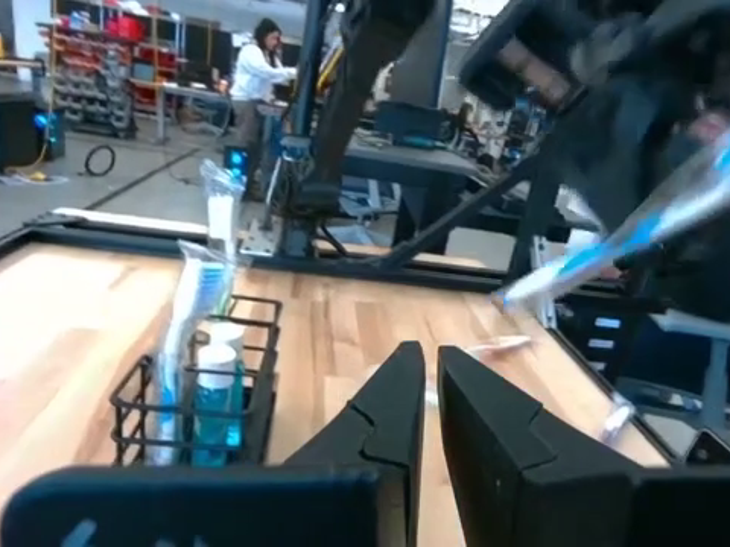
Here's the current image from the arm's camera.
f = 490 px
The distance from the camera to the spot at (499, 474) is 6 cm.
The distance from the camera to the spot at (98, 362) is 48 cm.
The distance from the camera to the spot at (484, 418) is 7 cm.
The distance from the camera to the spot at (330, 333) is 61 cm.
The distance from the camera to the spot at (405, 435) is 7 cm.
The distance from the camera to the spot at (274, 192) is 72 cm.
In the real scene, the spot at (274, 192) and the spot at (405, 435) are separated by 68 cm, point to point.
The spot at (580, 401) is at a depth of 55 cm.
